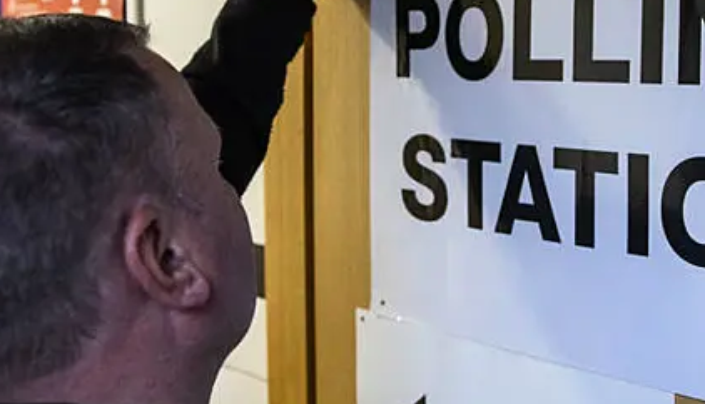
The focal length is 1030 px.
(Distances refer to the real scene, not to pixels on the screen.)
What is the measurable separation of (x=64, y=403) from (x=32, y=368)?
0.11ft

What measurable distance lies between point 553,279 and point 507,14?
29 centimetres

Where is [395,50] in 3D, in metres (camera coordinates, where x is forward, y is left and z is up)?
(1.23, -0.05, 0.18)

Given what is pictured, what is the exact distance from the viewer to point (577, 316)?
3.55ft

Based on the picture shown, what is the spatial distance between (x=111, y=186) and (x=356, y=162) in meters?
0.54

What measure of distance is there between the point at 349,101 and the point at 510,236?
0.29m

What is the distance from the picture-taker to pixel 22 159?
30.0 inches

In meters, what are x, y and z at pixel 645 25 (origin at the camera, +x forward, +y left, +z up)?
(0.98, -0.29, 0.17)

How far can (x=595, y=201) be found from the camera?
3.44 ft

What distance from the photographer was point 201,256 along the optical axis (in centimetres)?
86

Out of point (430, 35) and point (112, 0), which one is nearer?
point (430, 35)

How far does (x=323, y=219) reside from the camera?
1.36 meters

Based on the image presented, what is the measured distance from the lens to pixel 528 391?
1144mm

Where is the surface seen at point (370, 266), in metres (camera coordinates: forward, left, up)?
(1.30, -0.02, -0.08)

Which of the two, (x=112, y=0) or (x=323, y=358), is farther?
(x=112, y=0)

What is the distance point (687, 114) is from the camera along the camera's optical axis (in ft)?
3.13

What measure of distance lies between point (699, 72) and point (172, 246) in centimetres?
50

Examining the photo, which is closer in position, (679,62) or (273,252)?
(679,62)

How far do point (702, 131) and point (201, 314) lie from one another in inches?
19.0

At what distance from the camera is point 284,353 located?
145 cm

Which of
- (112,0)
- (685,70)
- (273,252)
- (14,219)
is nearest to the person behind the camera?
(14,219)

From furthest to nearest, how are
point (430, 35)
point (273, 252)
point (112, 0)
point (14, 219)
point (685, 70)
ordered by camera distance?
point (112, 0), point (273, 252), point (430, 35), point (685, 70), point (14, 219)

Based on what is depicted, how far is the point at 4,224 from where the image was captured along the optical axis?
76 cm
